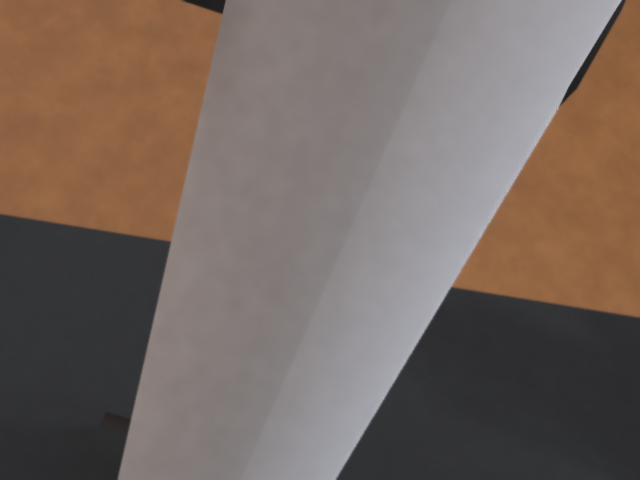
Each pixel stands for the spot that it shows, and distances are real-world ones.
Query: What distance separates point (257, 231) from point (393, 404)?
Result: 17.5 inches
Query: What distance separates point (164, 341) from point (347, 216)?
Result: 4.7 inches
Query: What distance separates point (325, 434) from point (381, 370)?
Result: 1.4 inches
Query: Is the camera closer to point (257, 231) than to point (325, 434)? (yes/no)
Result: Yes
